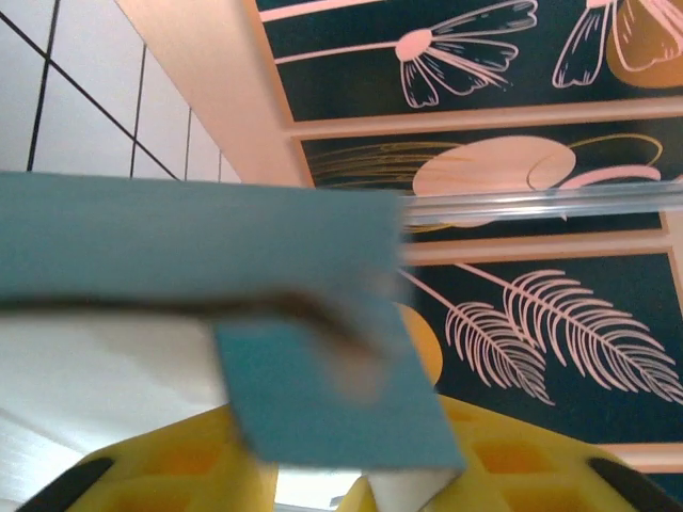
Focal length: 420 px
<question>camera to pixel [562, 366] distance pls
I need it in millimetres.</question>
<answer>Approximately 693 mm.</answer>
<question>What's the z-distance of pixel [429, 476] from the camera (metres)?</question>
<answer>Approximately 0.062 m.</answer>
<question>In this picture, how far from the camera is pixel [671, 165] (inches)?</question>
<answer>Approximately 26.0 in.</answer>
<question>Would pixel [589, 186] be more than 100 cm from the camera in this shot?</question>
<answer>No.</answer>
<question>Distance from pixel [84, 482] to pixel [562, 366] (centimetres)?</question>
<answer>Approximately 76.7 cm.</answer>
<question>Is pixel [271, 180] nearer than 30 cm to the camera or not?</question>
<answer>No.</answer>
